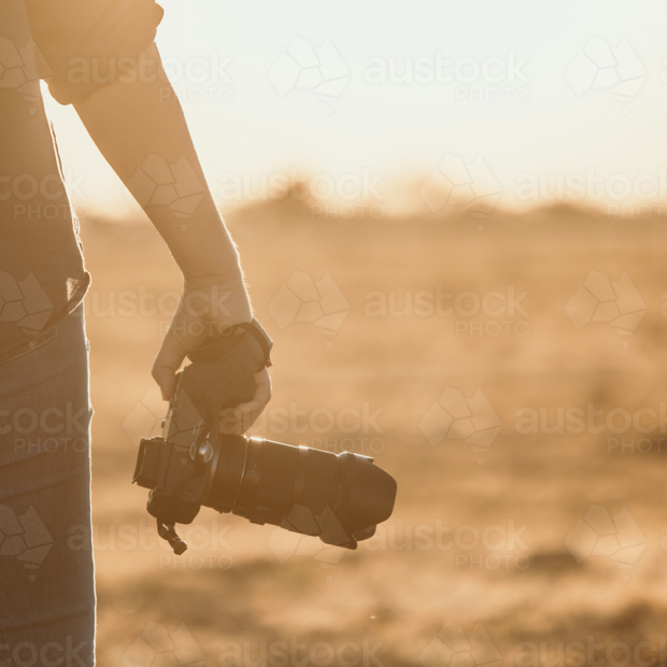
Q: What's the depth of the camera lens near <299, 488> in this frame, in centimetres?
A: 145.0 centimetres
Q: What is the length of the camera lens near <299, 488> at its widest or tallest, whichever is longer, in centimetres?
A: 19.4 centimetres
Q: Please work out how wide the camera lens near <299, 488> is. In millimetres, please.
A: 87 millimetres
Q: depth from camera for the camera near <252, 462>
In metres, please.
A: 1.427 metres
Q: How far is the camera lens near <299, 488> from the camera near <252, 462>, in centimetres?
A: 6.3 centimetres
